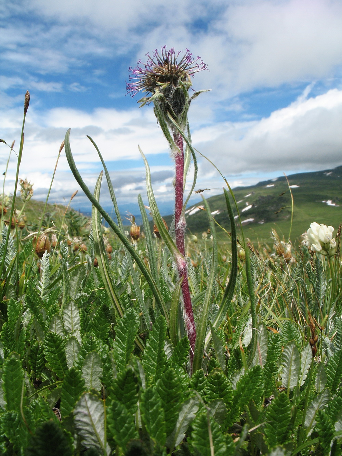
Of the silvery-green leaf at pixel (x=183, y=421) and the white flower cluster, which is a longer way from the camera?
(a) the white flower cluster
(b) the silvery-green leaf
(a)
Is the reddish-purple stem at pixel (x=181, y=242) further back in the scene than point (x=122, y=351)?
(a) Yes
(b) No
(a)
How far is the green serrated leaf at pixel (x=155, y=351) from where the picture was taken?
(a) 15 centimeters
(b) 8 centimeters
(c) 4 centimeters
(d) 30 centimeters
(a)
